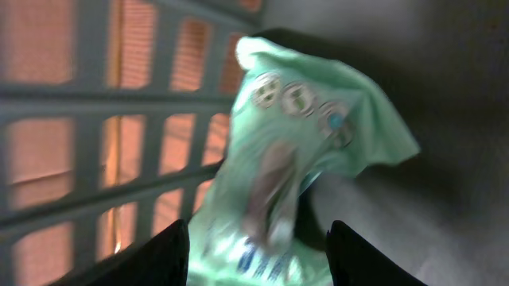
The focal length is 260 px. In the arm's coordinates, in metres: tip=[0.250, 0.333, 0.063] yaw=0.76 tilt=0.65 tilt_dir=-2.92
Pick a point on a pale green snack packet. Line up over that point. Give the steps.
Pale green snack packet: pixel (298, 151)
Going straight down, the gripper lands at: (266, 225)
Gap right in the picture ≈ 0.009 m
Gap up in the picture ≈ 0.030 m
Picture right, in the arm's axes = (cos(yaw), sin(yaw)) = (cos(0.76), sin(0.76)) = (0.725, 0.689)
Picture up, in the arm's axes = (-sin(yaw), cos(yaw)) = (-0.689, 0.725)
Move = gap right × picture right + gap up × picture up = 0.009 × (0.725, 0.689) + 0.030 × (-0.689, 0.725) = (-0.014, 0.028) m
New position = tip + move = (0.250, 0.333) + (-0.014, 0.028) = (0.236, 0.361) m
Distance to move = √((-0.014)² + 0.028²) = 0.031 m
Lined up before moving (within 0.02 m)? 0.031 ≥ 0.02, so no
